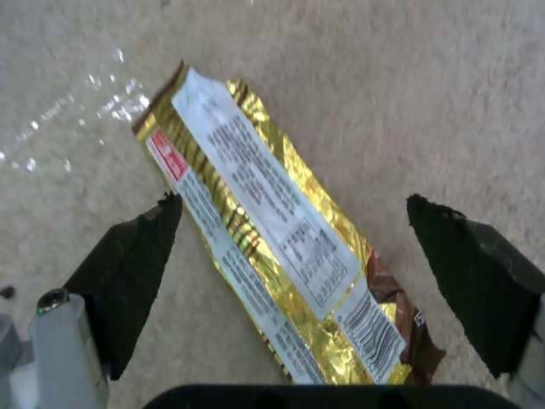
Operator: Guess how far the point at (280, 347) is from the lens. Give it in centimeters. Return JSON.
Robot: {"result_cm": 14.6}
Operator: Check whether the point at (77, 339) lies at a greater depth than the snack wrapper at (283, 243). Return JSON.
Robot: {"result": false}
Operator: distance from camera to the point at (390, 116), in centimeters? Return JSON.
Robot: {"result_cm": 16.8}
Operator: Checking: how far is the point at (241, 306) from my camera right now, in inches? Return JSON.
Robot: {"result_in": 6.2}
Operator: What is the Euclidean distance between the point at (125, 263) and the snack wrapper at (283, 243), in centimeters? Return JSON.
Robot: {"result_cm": 8.4}
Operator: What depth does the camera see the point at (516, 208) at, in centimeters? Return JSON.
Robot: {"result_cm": 15.4}
